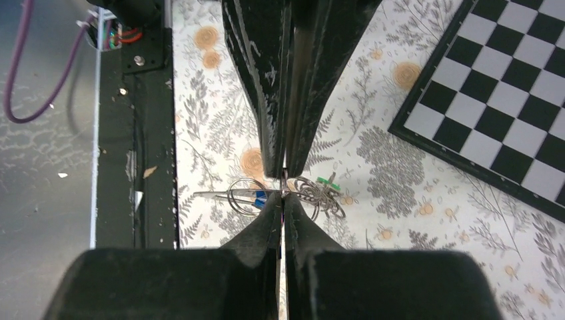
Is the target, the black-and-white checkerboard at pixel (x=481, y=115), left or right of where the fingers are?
To reach the black-and-white checkerboard at pixel (x=481, y=115), the hand has to go right.
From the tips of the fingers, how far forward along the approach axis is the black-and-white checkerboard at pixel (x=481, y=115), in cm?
The along-axis distance from the fingertips to the black-and-white checkerboard at pixel (x=481, y=115) works out to 18.5 centimetres.
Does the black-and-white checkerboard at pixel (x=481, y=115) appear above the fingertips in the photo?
Yes.
